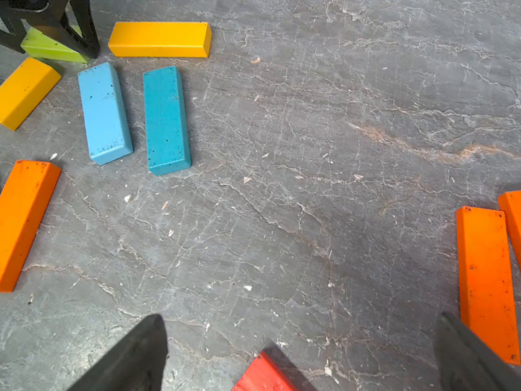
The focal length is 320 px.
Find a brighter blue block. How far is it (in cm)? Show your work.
Location: (99, 82)
Edge pixels: (84, 118), (124, 109)
Size in the image = √((124 - 84)² + (118 - 109)²) = 41 px
Physical size ≈ 3.4 cm
Depth = focal length · physical size / size in the image = 320 · 3.4 / 41 = 26.5 cm
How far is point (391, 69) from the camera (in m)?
0.295
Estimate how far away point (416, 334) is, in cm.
21.0
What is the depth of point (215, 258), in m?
0.232
